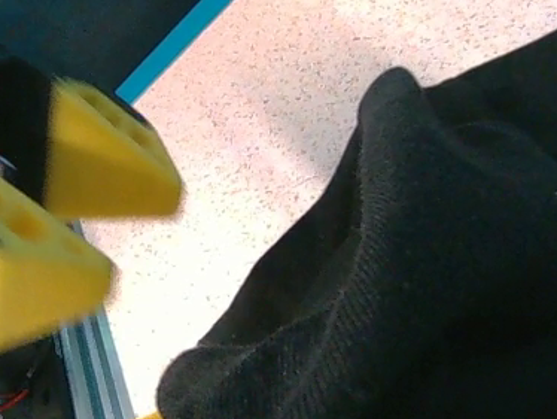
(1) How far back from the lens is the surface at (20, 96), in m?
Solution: Roughly 0.209 meters.
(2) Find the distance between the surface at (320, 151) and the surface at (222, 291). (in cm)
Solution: They're about 12.0 centimeters apart.
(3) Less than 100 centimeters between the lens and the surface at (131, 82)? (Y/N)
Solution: Y.
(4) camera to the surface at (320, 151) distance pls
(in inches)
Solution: About 16.5 inches.
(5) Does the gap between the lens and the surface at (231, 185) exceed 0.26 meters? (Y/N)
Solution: Y.
